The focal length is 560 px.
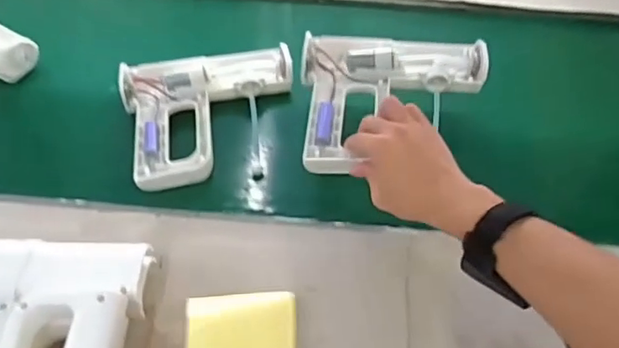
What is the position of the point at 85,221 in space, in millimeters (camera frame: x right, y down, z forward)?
(-237, 50, 589)

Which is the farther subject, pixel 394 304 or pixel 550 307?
pixel 394 304

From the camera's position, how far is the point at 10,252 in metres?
0.511

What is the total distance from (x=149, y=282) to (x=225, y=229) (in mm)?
95

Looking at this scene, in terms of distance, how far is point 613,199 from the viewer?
1.329m

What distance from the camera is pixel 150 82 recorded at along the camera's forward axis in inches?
28.11

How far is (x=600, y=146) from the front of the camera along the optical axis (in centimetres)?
124.6

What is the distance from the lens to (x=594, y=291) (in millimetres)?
401

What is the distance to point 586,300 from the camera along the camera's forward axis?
1.326 ft

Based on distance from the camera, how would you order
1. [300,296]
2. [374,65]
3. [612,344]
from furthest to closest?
1. [374,65]
2. [300,296]
3. [612,344]

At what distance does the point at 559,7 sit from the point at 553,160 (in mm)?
569

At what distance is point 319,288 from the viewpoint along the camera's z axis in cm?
56.8

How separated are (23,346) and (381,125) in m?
0.366

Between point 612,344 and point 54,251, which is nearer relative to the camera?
point 612,344

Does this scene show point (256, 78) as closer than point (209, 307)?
No

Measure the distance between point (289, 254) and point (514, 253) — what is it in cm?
23.5

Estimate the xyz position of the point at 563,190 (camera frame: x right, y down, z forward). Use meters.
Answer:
(0.614, 0.041, 1.358)

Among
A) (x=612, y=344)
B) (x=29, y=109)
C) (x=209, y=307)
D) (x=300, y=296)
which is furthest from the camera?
(x=29, y=109)

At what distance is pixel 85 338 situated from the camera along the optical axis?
0.444 m

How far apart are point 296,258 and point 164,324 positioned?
14.7cm

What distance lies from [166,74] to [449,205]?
0.414 meters

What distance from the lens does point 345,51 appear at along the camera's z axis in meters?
0.671

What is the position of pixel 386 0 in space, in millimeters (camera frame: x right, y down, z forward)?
(117, -266, 858)
